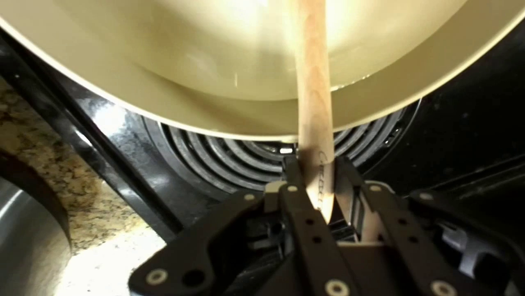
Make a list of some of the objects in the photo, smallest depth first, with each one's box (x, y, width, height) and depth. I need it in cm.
- cream-colored pot: [0, 0, 525, 141]; 18.4 cm
- black electric stove: [0, 23, 525, 218]; 28.3 cm

